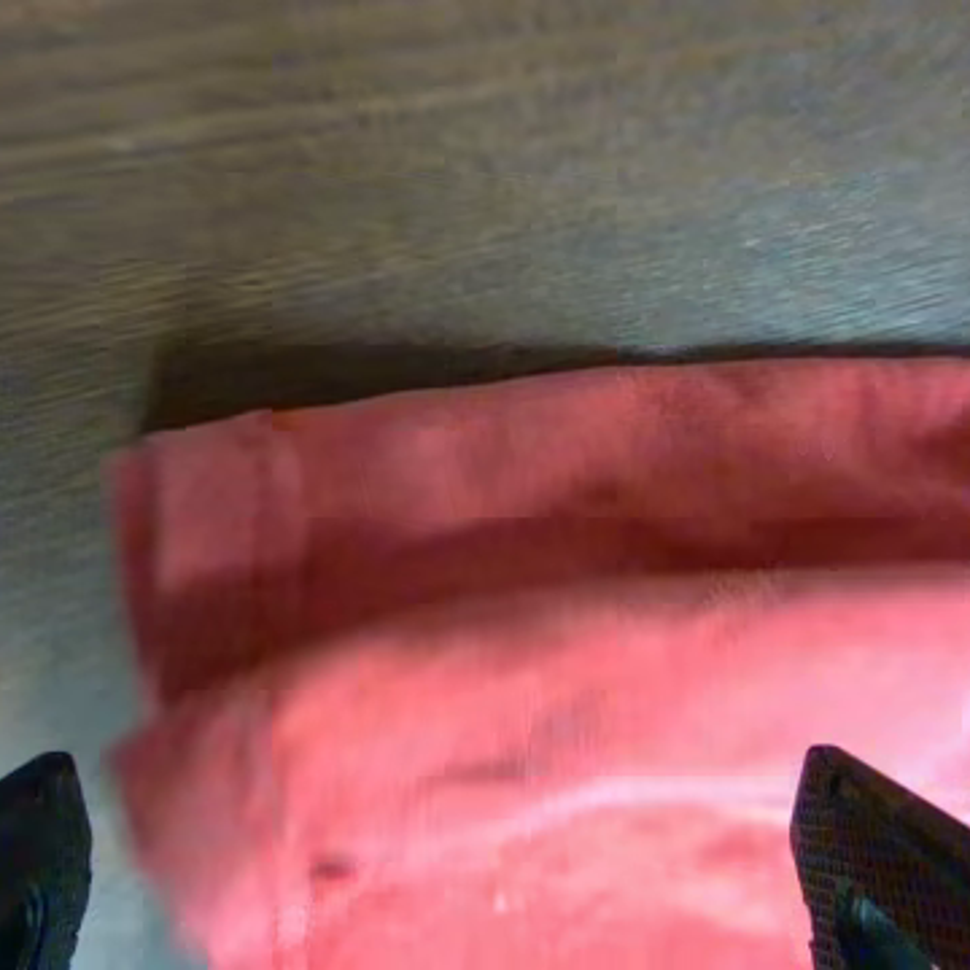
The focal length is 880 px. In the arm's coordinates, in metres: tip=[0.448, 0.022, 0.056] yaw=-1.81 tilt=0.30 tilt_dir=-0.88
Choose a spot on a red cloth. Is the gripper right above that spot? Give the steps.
Red cloth: pixel (483, 677)
Where the gripper would land: (392, 654)
Gap right in the picture: about 0.014 m
Gap up in the picture: about -0.005 m
Picture right, in the arm's axes = (cos(yaw), sin(yaw)) = (cos(-1.81), sin(-1.81)) = (-0.237, -0.972)
Picture up, in the arm's axes = (-sin(yaw), cos(yaw)) = (0.972, -0.237)
Move = gap right * picture right + gap up * picture up = 0.014 * (-0.237, -0.972) + (-0.005) * (0.972, -0.237) = (-0.008, -0.012) m
New position = tip + move = (0.448, 0.022) + (-0.008, -0.012) = (0.440, 0.010) m
Length of the move = sqrt((-0.008)^2 + (-0.012)^2) = 0.014 m
Lined up (within 0.02 m)? 0.014 < 0.02, so yes
